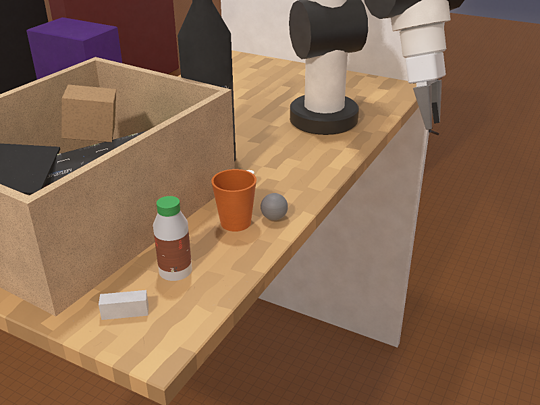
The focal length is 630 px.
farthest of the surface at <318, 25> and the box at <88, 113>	surface at <318, 25>
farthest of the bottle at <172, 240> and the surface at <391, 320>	surface at <391, 320>
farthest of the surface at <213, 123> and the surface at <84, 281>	surface at <213, 123>
